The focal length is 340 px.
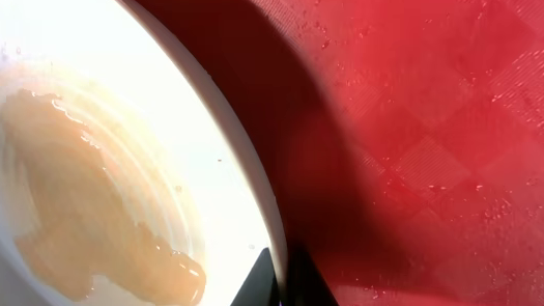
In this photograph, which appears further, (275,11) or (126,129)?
(126,129)

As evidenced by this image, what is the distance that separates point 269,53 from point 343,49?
1.8 cm

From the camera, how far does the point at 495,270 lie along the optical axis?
0.076 metres

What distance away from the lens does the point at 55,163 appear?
0.119m

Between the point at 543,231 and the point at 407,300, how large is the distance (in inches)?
1.45

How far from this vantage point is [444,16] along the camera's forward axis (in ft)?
0.204

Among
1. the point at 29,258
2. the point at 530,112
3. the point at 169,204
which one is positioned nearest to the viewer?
the point at 530,112

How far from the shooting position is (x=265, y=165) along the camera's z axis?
9.1 cm

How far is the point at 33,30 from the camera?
9.9cm

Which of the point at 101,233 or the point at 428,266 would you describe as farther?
the point at 101,233

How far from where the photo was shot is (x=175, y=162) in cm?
9.5

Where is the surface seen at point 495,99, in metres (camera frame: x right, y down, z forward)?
(0.044, -0.011, 0.064)

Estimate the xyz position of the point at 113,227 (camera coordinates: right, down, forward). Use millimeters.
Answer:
(-54, 25, 118)

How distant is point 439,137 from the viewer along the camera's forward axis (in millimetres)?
71

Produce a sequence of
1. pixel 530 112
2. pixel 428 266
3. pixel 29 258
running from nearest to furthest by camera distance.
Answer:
pixel 530 112
pixel 428 266
pixel 29 258

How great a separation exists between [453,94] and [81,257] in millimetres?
138

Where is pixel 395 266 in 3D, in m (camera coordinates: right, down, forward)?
(0.032, 0.029, 0.087)

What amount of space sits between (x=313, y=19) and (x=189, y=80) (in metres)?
0.033

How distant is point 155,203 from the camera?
105 millimetres

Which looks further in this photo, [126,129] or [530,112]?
[126,129]

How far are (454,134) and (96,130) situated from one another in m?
0.098

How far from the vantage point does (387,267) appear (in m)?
0.088
